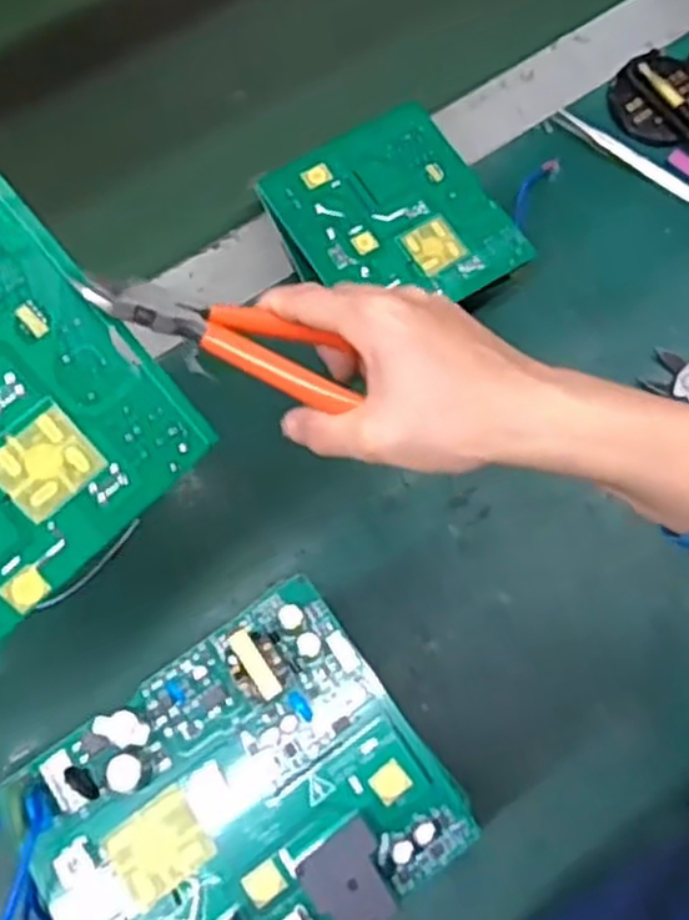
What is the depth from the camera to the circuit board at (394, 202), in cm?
55.5
